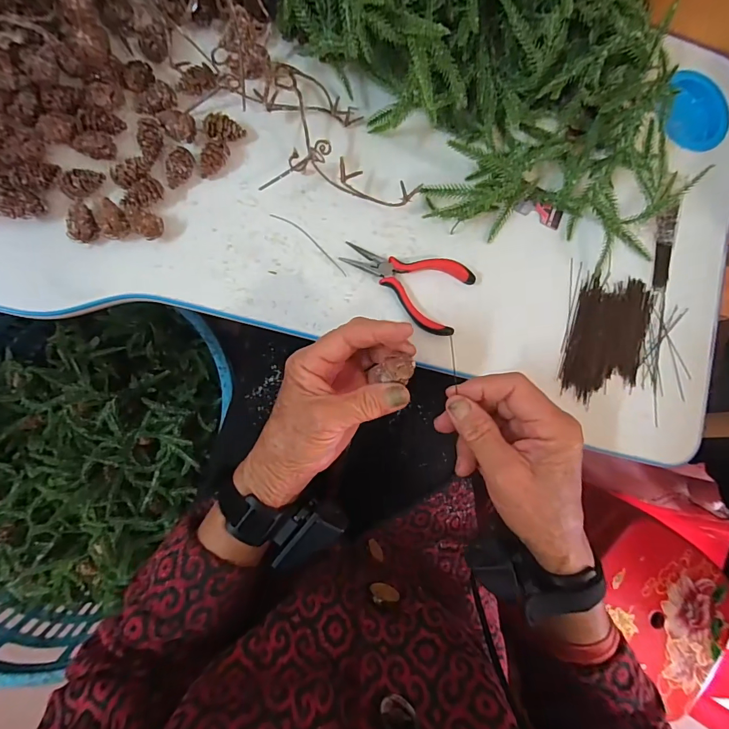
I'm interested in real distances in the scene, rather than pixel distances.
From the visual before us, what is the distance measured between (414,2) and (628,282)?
1.090 ft

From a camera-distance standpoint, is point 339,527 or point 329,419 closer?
point 329,419

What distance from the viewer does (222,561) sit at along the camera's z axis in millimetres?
304

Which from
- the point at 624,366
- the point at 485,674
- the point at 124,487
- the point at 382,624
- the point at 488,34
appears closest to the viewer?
the point at 485,674

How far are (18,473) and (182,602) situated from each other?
593 millimetres

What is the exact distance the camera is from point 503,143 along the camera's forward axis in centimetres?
42.7

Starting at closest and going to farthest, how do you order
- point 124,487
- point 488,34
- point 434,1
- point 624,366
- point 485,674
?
point 485,674 < point 434,1 < point 488,34 < point 624,366 < point 124,487

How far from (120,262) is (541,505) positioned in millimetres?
390

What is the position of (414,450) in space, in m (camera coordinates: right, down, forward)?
(0.056, 0.097, 0.464)

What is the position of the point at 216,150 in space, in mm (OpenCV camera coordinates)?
(-131, -189, 363)

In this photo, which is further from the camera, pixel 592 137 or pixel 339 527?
pixel 592 137

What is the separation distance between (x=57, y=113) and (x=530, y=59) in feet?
1.317

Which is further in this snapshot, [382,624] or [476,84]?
[476,84]

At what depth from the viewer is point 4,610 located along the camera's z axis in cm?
69.8

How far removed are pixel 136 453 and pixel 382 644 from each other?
532 millimetres

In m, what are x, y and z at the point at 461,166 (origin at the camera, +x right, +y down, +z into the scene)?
(0.099, -0.203, 0.420)

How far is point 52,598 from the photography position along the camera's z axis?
0.700 meters

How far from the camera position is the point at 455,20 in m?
0.356

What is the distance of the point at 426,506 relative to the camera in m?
0.451

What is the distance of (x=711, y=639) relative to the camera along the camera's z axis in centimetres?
63.9

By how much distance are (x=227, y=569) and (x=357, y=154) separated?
387mm

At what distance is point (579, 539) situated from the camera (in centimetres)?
27.1

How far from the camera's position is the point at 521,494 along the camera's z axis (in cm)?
25.3
